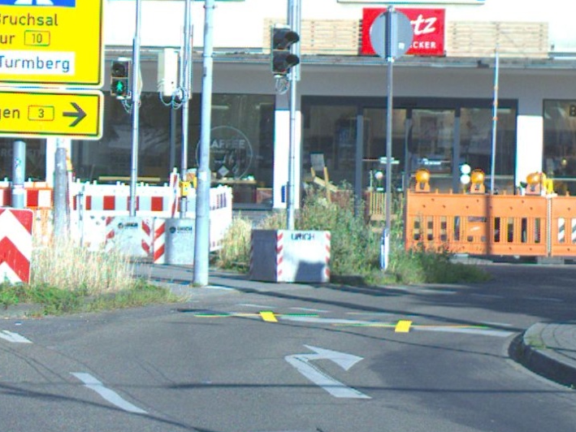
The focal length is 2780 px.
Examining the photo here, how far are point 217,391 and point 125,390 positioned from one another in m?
0.65

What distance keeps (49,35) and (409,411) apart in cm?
1266

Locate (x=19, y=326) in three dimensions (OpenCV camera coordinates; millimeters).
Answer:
(-2381, 980, 24644)

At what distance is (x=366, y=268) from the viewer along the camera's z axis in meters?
33.2

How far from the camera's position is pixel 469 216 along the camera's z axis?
42.5 meters

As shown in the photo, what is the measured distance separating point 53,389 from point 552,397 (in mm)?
3356

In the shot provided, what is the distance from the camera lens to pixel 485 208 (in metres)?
42.6

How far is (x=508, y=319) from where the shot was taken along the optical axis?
90.1 ft

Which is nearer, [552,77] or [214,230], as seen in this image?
[214,230]

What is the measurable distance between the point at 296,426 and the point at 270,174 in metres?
33.7

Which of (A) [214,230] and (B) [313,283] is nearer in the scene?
(B) [313,283]

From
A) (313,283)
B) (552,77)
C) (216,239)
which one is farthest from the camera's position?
(552,77)

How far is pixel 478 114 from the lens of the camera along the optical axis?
53.5m

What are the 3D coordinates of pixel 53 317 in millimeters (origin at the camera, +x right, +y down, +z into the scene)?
(-2218, 957, 26230)

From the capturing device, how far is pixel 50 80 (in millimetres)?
29006

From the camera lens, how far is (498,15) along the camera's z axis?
48675 millimetres

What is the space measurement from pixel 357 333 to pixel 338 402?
22.6 feet

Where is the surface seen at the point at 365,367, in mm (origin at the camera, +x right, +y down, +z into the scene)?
(576, 1119, 20792)

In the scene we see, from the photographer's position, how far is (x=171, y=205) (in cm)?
4555

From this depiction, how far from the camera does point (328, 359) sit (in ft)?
69.8

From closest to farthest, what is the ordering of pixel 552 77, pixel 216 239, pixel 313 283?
pixel 313 283
pixel 216 239
pixel 552 77

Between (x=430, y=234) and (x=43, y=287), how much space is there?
1640cm
